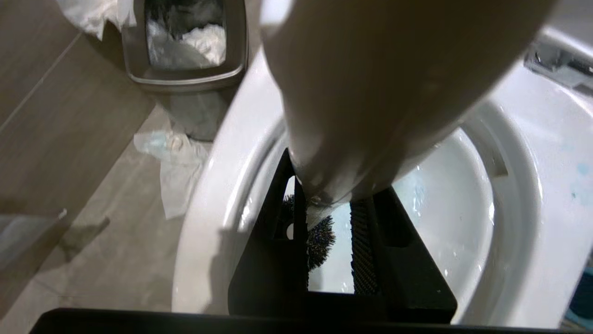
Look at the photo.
depth of the point at (x=166, y=189)
I need it in mm.
Answer:
It's roughly 677 millimeters from the lens.
Which of the point at (x=104, y=244) or the point at (x=275, y=256) is the shorter distance from the camera?
Answer:
The point at (x=275, y=256) is closer to the camera.
Would you say the point at (x=136, y=237) is behind the point at (x=118, y=45), depth-wise, from the camera's view? True or false?
Answer:
True
Give me the direct distance from the point at (x=104, y=244) to the point at (x=275, y=256). I need it in mm.
Answer:
Best guess: 718 millimeters.
How distant is the point at (x=118, y=45) from the point at (x=166, y=189) (mm)?
Answer:
Looks like 306 millimeters.
What is the depth value of the point at (x=173, y=187) (mm)?
Answer:
679 millimeters, roughly.
Say how far the point at (x=152, y=116) is from the point at (x=173, y=187). I need it in mm.
Answer:
I get 178 millimeters.
Tell me the distance from the camera to the point at (x=152, y=116). I need it in mm.
Answer:
I'd estimate 705 millimeters.
